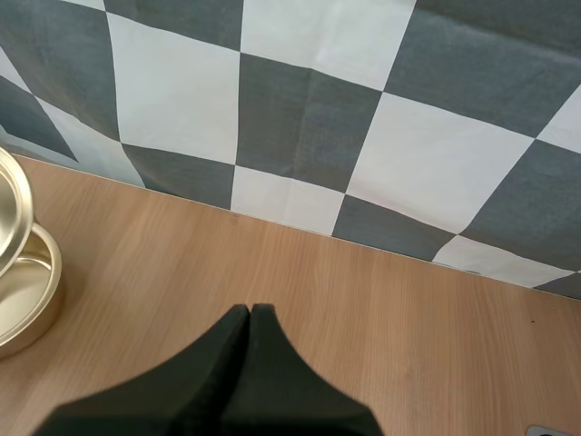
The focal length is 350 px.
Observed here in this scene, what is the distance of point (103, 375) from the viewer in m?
0.39

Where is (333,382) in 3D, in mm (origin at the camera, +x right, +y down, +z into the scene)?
(49, 194, 421)

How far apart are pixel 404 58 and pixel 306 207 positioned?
0.789 feet

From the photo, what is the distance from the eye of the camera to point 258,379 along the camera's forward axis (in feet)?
0.22

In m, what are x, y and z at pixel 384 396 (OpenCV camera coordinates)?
(0.110, 0.210, 0.420)

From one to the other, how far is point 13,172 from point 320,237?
0.38 metres

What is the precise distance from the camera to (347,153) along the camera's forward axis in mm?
430

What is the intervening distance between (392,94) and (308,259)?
0.819 ft

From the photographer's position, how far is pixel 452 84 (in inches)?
13.18

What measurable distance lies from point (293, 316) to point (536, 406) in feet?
1.06

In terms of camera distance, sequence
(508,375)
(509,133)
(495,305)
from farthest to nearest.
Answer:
(495,305), (508,375), (509,133)

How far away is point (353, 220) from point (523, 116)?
0.24 meters

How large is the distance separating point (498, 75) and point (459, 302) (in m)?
0.31

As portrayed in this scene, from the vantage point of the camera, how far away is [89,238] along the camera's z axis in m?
0.48

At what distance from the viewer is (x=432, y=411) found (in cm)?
41.7

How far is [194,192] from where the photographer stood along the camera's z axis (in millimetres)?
528

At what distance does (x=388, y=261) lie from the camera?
1.718 ft

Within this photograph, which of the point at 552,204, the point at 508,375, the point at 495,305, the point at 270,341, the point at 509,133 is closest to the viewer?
the point at 270,341

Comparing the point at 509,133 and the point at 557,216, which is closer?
the point at 509,133

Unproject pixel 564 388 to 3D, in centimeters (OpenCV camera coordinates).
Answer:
(35.2, 21.6, 45.2)

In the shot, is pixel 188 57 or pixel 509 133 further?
pixel 188 57

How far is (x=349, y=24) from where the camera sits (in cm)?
32.7

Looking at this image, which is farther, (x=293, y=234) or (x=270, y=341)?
(x=293, y=234)
